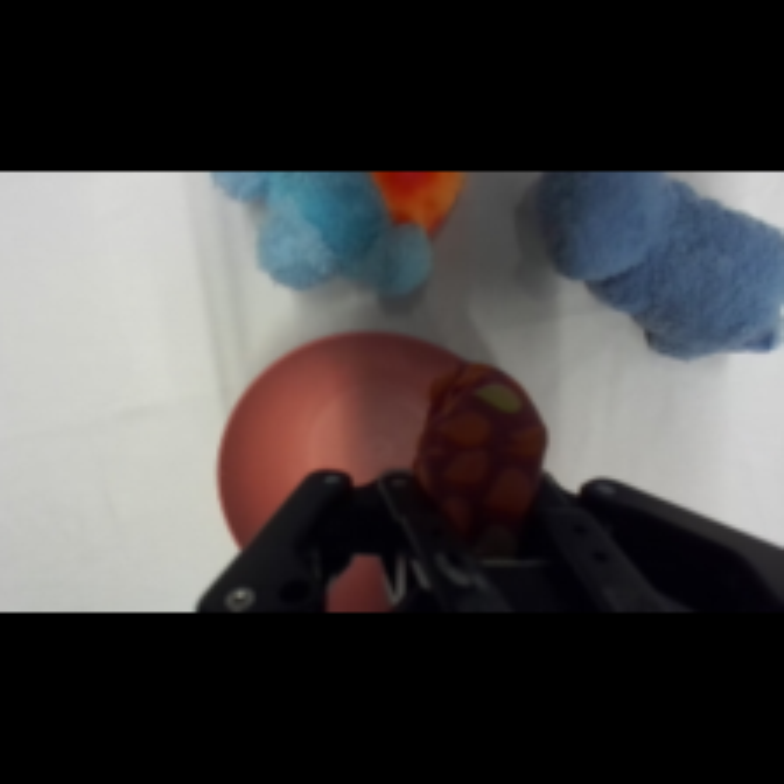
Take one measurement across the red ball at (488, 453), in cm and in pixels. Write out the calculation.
Real span ≈ 3.2 cm
Endpoints: (423, 437), (541, 467)
Span in pixels = sqrt((541 - 423)^2 + (467 - 437)^2) = 122 px
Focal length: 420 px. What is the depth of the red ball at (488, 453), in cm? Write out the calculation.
Depth = focal length * real span / span in pixels = 420 * 3.2 / 122 = 11.0 cm
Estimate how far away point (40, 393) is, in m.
0.300
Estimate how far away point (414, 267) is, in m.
0.199
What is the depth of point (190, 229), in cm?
27.1
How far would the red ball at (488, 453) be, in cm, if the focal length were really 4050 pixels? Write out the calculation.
Depth = focal length * real span / span in pixels = 4050 * 3.2 / 122 = 106.2 cm
